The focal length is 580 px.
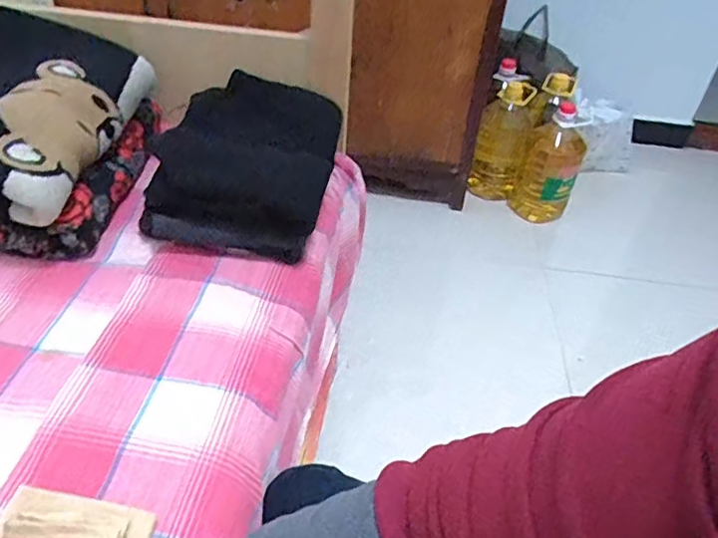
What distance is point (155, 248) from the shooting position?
0.731 m

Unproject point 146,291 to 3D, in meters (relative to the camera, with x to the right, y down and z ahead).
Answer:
(-0.245, 0.026, 0.670)

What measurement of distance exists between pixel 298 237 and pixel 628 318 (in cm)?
108.3

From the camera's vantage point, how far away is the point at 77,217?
2.281 ft

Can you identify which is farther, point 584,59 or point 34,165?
point 584,59

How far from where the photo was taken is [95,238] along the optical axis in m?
0.710

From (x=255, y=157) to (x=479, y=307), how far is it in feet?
3.159

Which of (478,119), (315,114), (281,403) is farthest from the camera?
(478,119)

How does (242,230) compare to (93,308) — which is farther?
(242,230)

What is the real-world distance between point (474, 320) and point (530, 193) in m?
0.442

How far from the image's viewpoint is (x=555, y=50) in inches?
80.06

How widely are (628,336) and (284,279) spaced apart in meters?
1.095

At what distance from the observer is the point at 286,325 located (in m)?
0.677

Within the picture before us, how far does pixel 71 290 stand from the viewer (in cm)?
66.2

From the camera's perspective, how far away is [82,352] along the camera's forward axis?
59.8 centimetres

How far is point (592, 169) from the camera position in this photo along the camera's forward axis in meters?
1.806

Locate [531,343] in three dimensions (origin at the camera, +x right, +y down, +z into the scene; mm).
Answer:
(454, 196, 1540)

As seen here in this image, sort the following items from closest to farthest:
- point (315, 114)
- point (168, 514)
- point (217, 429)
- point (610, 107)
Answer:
1. point (168, 514)
2. point (217, 429)
3. point (315, 114)
4. point (610, 107)

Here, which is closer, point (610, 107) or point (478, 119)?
point (478, 119)

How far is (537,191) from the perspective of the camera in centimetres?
170.1

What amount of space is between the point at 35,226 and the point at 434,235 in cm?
110.1

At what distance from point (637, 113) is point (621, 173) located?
22.5 cm

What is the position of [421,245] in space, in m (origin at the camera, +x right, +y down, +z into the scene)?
(0.165, -0.062, 1.545)
